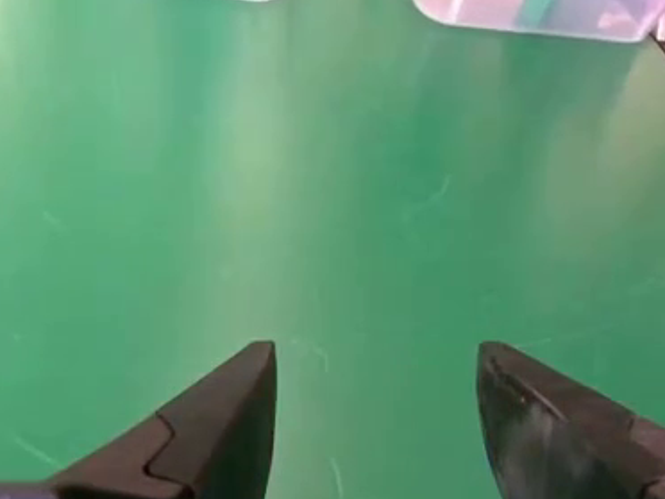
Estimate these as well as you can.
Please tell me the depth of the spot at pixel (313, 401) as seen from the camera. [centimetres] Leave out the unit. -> 19.0
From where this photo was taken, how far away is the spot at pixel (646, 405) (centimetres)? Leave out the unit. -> 21.2
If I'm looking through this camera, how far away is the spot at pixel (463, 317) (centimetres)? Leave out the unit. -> 22.5
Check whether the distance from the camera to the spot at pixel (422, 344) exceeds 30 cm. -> No.
